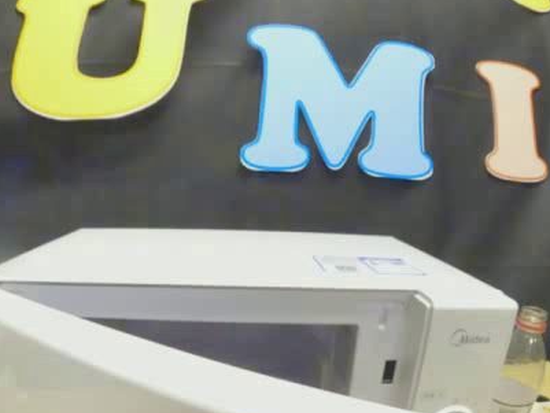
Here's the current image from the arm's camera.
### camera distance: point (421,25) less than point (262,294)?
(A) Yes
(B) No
B

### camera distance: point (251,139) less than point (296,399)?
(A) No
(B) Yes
A

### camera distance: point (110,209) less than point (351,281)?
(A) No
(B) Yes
A

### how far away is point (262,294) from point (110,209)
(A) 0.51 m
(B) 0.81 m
A

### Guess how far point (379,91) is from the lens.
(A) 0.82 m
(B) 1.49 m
A

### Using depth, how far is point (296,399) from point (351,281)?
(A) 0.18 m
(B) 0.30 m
A

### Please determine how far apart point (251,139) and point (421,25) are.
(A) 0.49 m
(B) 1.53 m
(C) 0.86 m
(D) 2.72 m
A

